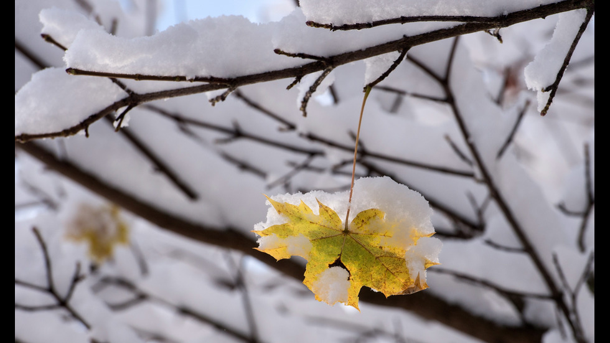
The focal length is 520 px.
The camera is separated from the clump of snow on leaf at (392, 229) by 30.6 cm.
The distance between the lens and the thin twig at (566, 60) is 31.4 cm.
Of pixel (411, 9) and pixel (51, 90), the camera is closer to pixel (411, 9).
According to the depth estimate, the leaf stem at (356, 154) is 36.0 cm from the camera.
